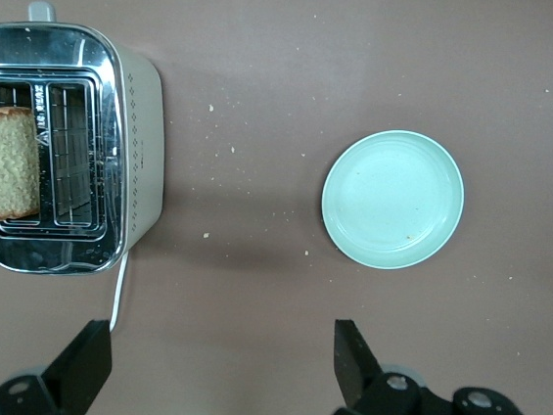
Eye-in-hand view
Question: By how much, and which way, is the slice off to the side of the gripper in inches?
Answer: 8.4 to the left

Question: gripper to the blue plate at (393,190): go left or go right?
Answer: right

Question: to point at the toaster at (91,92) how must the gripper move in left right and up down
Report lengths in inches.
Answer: 5.3 to the left and 5.1 up

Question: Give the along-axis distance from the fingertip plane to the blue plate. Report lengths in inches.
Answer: 14.8

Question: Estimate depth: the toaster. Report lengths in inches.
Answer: 13.8

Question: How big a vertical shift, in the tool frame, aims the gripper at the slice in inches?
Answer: 3.2 up

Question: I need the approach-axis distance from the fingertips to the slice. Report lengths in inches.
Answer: 7.1

